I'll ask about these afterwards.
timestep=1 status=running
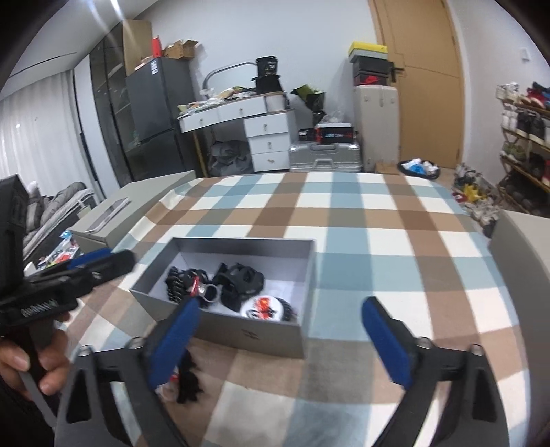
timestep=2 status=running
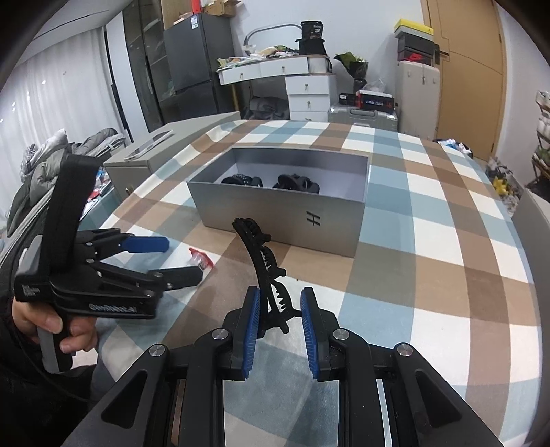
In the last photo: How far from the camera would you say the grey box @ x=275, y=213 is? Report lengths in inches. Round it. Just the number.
8
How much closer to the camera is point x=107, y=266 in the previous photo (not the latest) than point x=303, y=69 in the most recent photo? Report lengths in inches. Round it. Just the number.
42
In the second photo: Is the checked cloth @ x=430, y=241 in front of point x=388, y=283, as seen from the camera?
no
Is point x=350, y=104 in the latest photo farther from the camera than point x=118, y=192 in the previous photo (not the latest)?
yes
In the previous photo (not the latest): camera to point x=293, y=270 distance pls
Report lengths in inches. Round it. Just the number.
9
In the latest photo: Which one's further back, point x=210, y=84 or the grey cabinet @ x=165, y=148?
point x=210, y=84
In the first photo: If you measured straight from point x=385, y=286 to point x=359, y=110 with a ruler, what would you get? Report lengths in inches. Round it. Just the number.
58
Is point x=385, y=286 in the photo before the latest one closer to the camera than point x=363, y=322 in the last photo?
no
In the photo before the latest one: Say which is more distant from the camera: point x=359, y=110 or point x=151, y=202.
point x=359, y=110
